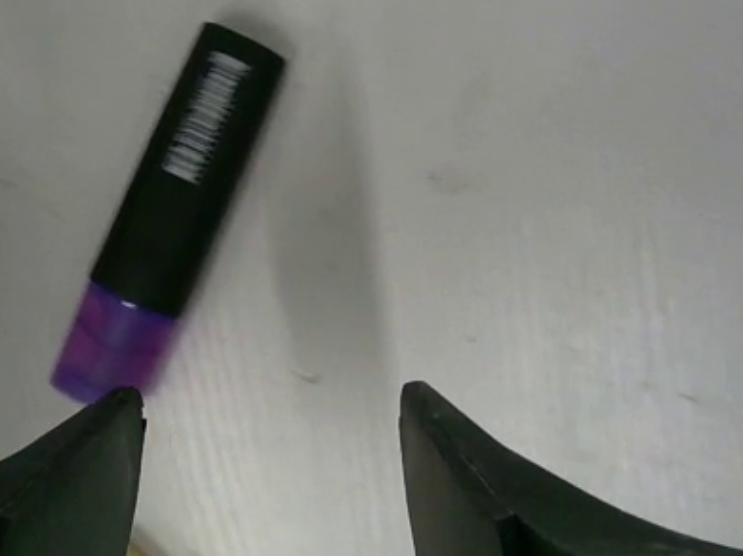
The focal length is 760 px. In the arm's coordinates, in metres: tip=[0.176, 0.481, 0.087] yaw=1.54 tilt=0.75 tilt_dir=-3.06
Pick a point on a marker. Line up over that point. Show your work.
Marker: pixel (170, 210)
Where the gripper would land: (302, 345)
Gap right in the picture: about -0.031 m
Gap up in the picture: about 0.037 m
Picture right, in the arm's axes = (cos(yaw), sin(yaw)) = (cos(1.54), sin(1.54)) = (0.031, 1.000)
Picture up, in the arm's axes = (-sin(yaw), cos(yaw)) = (-1.000, 0.031)
Move = gap right * picture right + gap up * picture up = -0.031 * (0.031, 1.000) + 0.037 * (-1.000, 0.031) = (-0.038, -0.030) m
Target = tip + move = (0.176, 0.481) + (-0.038, -0.030) = (0.138, 0.451) m
Distance to move = sqrt((-0.038)^2 + (-0.030)^2) = 0.048 m
Already lined up (within 0.02 m)? 0.048 >= 0.02, so no
